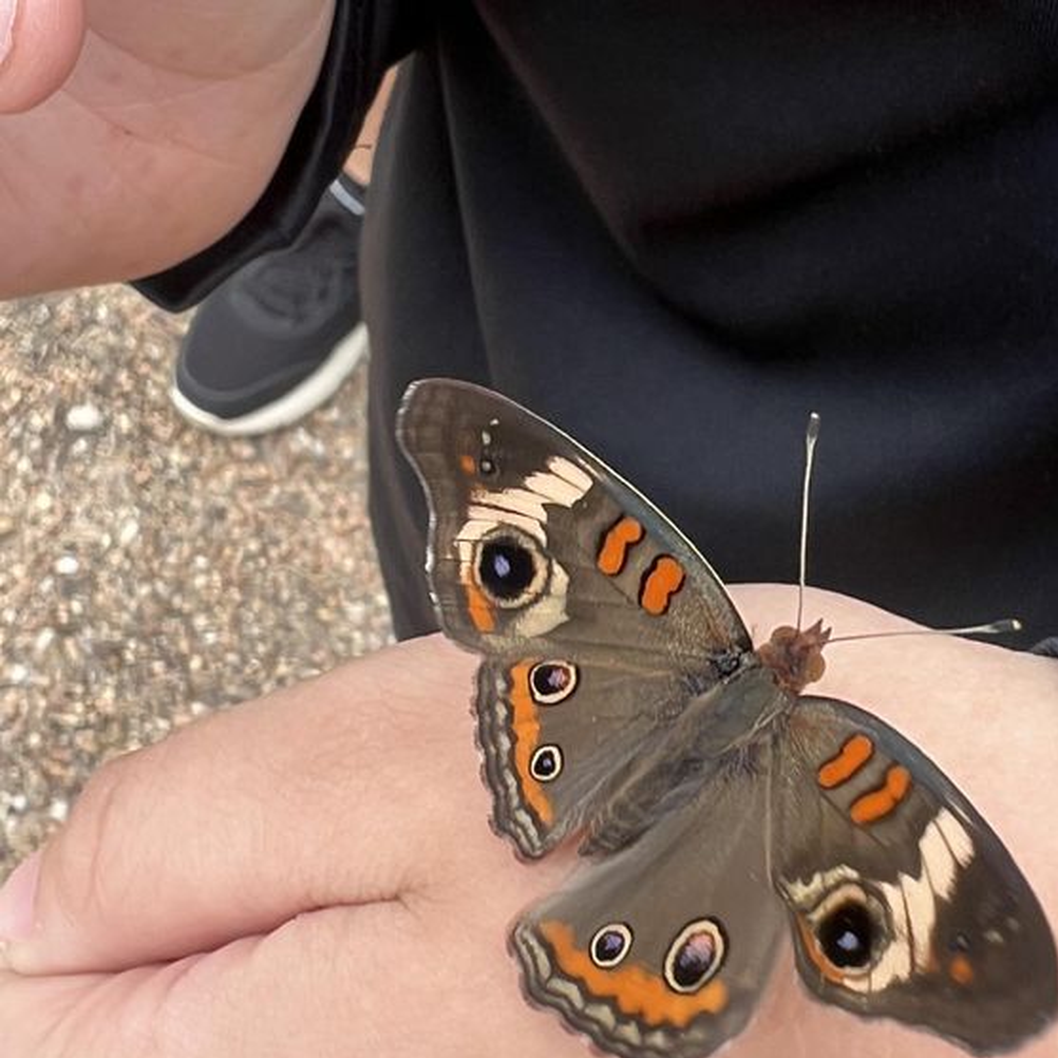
Question: Is the spot at [130, 8] in front of the black sneaker, as seen from the camera? Write 1 for yes and 0 for no.
Answer: 1

Question: quick q: the spot at [616, 846] under 20 centimetres from the cam? Write 1 for yes and 0 for no.
Answer: 0

Question: please estimate depth for the spot at [494, 914]
I need it in centimetres. No need to be exact. Number only.
Answer: 48

Question: How far does the camera sit from the spot at [988, 37], in centimetres? No need to be exact. Number only.
Answer: 53

Question: Kindly provide the distance between the black sneaker at [278, 329] and the spot at [616, 846]. I need it in centimetres. No need to be exact. Number only.
Answer: 61

